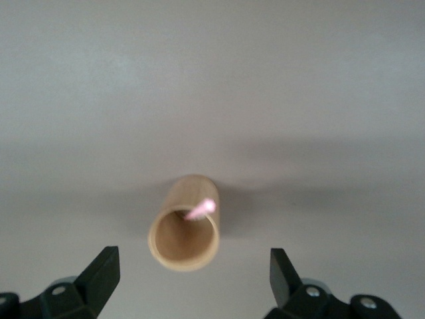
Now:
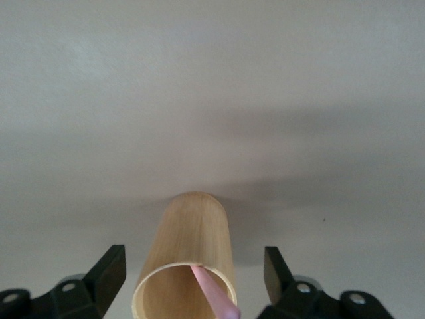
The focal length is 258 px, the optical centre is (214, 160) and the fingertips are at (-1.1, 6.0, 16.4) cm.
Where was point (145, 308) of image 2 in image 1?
[156, 243]
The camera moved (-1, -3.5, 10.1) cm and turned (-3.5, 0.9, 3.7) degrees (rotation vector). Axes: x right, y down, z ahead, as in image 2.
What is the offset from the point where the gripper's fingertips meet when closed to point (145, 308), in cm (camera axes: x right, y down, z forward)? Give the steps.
Match in image 1: (156, 243)
Lens distortion: small
With the camera's turn undone = (156, 243) rotated by (3.5, -0.9, -3.7) degrees = (158, 230)
Parallax in y = 230 - 308 = -78 px
Pixels from centre = 230 - 160 = 70 px
Depth = (focal length * move down - pixels from centre * move ahead) / parallax = (258 * (-3.5) - 70 * 10.1) / (-78) = (-903 - 707) / (-78) = -1610 / (-78) = 20.6 cm
Right of the camera ≈ -5.6 cm
Down from the camera ≈ 12.0 cm
Offset = (right, down, depth) - fingertips = (-5.6, 12.0, 20.6) - (-1.1, 6.0, 16.4) = (-4.5, 6.0, 4.2) cm
Between the fingers? no
